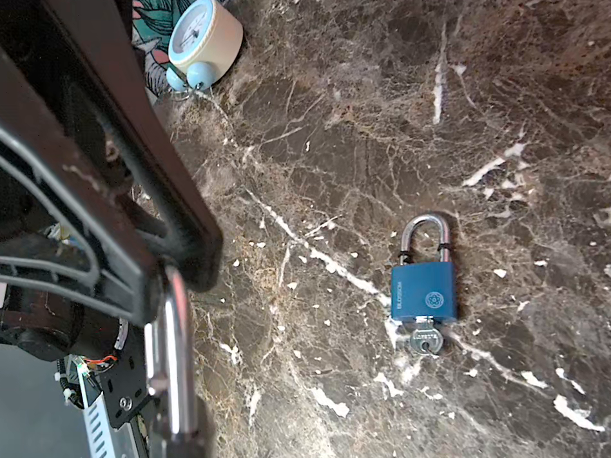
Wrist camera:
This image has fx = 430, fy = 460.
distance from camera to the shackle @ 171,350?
72 mm
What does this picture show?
A blue padlock with a key in it lies on a brown marble-patterned surface, with black gripper parts at the left and a small cream clock near the top.
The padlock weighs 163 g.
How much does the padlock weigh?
163 g
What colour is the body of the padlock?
Blue
